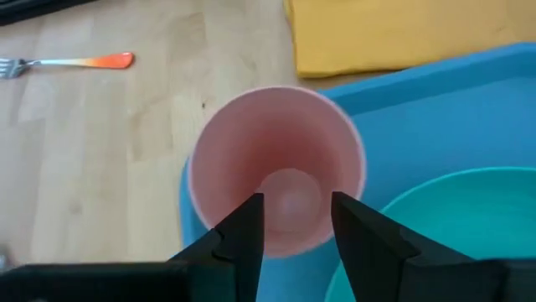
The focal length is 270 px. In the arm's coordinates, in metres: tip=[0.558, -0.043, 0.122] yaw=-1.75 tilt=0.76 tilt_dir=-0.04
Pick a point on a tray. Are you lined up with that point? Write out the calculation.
Tray: pixel (444, 113)
Spot straight below the gripper: (303, 233)
Offset right in the image ≈ 0.126 m
Offset up in the image ≈ 0.096 m
Image right, in the arm's axes = (cos(yaw), sin(yaw)) = (cos(-1.75), sin(-1.75)) = (-0.178, -0.984)
Image up, in the arm's axes = (-sin(yaw), cos(yaw)) = (0.984, -0.178)
Move = offset right * image right + offset up * image up = 0.126 * (-0.178, -0.984) + 0.096 * (0.984, -0.178) = (0.072, -0.141) m
Target = tip + move = (0.558, -0.043) + (0.072, -0.141) = (0.630, -0.184) m
Distance to move = sqrt(0.072^2 + (-0.141)^2) = 0.158 m
Lined up (within 0.02 m)? 0.158 >= 0.02, so no
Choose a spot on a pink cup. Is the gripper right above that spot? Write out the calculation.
Pink cup: pixel (278, 149)
Spot straight below the gripper: (303, 233)
Offset right in the image ≈ -0.011 m
Offset up in the image ≈ 0.043 m
Image right, in the arm's axes = (cos(yaw), sin(yaw)) = (cos(-1.75), sin(-1.75)) = (-0.178, -0.984)
Image up, in the arm's axes = (-sin(yaw), cos(yaw)) = (0.984, -0.178)
Move = offset right * image right + offset up * image up = -0.011 * (-0.178, -0.984) + 0.043 * (0.984, -0.178) = (0.044, 0.003) m
Target = tip + move = (0.558, -0.043) + (0.044, 0.003) = (0.602, -0.040) m
Distance to move = sqrt(0.044^2 + 0.003^2) = 0.044 m
Lined up (within 0.02 m)? 0.044 >= 0.02, so no
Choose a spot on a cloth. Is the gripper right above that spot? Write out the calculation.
Cloth: pixel (356, 36)
Spot straight below the gripper: (303, 233)
Offset right in the image ≈ 0.061 m
Offset up in the image ≈ 0.183 m
Image right, in the arm's axes = (cos(yaw), sin(yaw)) = (cos(-1.75), sin(-1.75)) = (-0.178, -0.984)
Image up, in the arm's axes = (-sin(yaw), cos(yaw)) = (0.984, -0.178)
Move = offset right * image right + offset up * image up = 0.061 * (-0.178, -0.984) + 0.183 * (0.984, -0.178) = (0.169, -0.093) m
Target = tip + move = (0.558, -0.043) + (0.169, -0.093) = (0.727, -0.136) m
Distance to move = sqrt(0.169^2 + (-0.093)^2) = 0.193 m
Lined up (within 0.02 m)? 0.193 >= 0.02, so no
